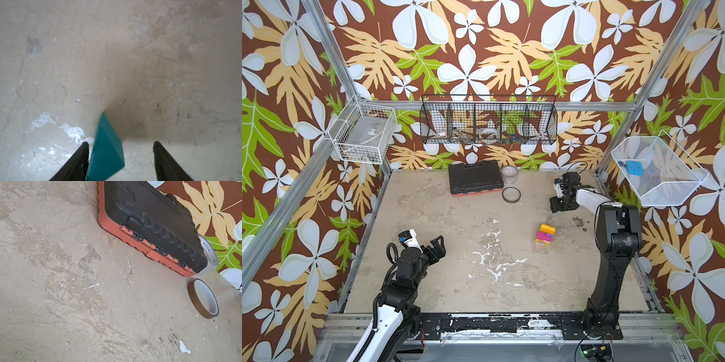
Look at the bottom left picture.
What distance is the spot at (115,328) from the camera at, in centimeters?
28.9 centimeters

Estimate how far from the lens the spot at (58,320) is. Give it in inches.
9.2 inches

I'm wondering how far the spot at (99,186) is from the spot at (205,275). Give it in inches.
14.9 inches

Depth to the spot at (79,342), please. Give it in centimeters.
23.9 centimeters

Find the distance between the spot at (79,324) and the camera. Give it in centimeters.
25.1 centimeters

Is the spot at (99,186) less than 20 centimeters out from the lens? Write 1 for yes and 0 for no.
0

